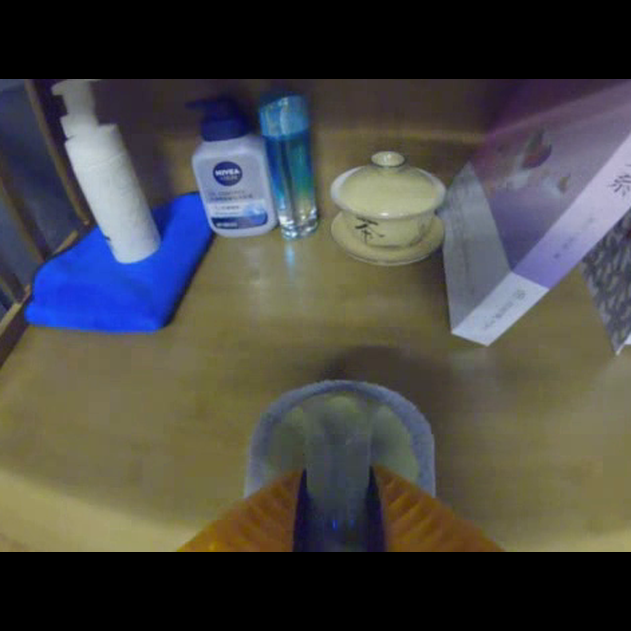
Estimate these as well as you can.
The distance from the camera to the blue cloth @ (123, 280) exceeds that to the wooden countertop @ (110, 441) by 7.1 centimeters.
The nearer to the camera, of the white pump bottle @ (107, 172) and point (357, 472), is point (357, 472).
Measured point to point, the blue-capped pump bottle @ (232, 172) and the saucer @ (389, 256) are 13.8 centimeters apart.
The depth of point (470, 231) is 27.1 centimeters.
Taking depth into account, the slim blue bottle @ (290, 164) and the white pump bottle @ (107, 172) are 13.6 centimeters apart.
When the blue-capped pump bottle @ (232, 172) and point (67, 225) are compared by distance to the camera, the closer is the blue-capped pump bottle @ (232, 172).
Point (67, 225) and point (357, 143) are 27.9 centimeters apart.
